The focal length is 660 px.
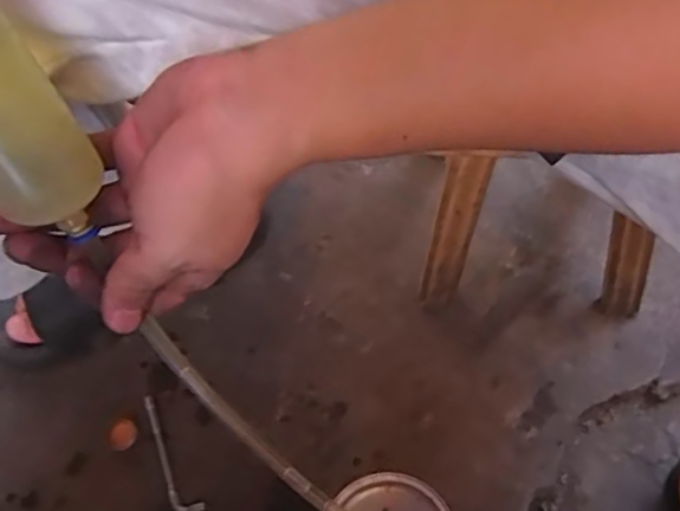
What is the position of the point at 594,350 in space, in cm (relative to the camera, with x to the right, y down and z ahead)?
(24.6, 9.2, 61.3)

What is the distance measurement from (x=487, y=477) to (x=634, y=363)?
178 millimetres

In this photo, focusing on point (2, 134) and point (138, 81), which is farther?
point (138, 81)

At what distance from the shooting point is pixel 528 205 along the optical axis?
26.81 inches

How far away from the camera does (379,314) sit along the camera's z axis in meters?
0.658

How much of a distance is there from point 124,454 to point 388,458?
237 mm

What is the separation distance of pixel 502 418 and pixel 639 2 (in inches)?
17.77

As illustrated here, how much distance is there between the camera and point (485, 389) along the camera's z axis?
60.6 centimetres

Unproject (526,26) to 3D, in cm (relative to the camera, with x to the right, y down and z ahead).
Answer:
(6.7, -8.2, 22.8)

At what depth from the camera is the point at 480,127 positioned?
0.247m

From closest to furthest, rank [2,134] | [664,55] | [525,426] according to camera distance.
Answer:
[664,55] → [2,134] → [525,426]

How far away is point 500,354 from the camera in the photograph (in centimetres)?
62.0

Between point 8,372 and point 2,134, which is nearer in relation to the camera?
point 2,134

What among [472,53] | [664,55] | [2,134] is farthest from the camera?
[2,134]

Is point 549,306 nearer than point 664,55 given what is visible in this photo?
No

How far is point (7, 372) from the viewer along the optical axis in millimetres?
670

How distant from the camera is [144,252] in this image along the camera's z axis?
0.282 meters

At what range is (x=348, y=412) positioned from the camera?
0.623 meters

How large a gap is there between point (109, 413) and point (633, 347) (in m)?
0.497

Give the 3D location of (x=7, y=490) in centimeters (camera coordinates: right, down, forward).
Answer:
(-28.8, 20.6, 63.5)

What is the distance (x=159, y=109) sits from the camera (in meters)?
0.299

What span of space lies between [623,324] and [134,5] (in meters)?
0.514

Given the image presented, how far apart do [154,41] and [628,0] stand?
0.687 ft
